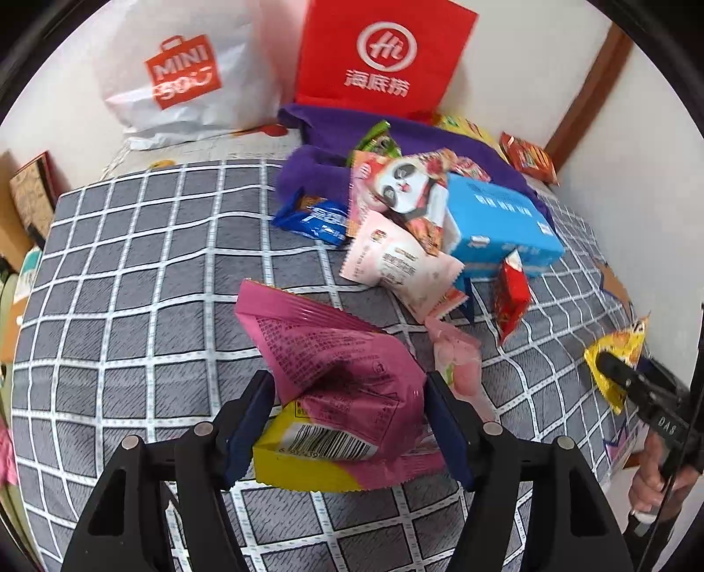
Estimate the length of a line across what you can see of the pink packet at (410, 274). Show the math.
Physical size ≈ 7.6 cm
Edge pixels: (354, 241), (445, 295)
Size in the image = √((445 - 354)² + (295 - 241)²) = 106 px
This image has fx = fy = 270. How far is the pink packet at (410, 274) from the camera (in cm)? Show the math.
Distance = focal length · physical size / size in the image = 270 · 7.6 / 106 = 19.4 cm
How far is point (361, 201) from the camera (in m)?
0.19
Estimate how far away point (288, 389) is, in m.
0.10
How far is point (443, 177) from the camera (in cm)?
16.8
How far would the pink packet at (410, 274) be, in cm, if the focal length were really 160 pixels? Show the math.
Distance = focal length · physical size / size in the image = 160 · 7.6 / 106 = 11.5 cm
